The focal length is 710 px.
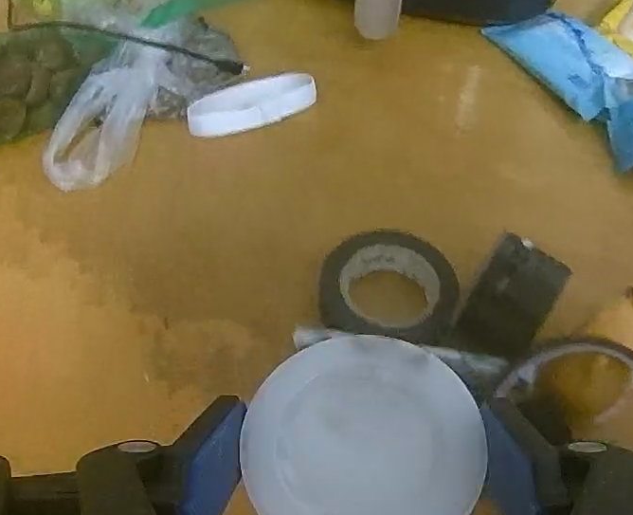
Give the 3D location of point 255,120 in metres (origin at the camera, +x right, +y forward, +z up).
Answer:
(-0.041, 0.459, 0.090)

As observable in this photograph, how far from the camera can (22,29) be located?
483 mm

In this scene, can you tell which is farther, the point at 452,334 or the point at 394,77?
the point at 394,77

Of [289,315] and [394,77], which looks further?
[394,77]

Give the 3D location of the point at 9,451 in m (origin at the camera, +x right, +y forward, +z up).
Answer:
(-0.154, 0.319, -0.096)

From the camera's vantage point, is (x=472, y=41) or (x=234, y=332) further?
(x=472, y=41)

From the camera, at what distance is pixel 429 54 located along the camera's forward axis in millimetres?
516

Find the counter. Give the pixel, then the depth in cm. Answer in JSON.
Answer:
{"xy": [465, 114], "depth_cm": 47.7}

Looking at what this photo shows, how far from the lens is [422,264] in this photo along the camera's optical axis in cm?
38.0

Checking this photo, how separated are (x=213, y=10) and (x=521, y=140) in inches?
10.42

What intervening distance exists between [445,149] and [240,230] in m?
0.148

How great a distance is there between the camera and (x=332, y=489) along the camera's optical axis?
0.458ft

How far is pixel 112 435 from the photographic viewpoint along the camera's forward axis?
32.9cm

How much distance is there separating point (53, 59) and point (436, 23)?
0.980 ft

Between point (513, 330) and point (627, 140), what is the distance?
0.206 meters

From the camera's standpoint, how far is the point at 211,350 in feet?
1.181

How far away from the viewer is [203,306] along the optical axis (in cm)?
37.6

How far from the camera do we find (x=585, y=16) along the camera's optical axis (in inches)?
22.21
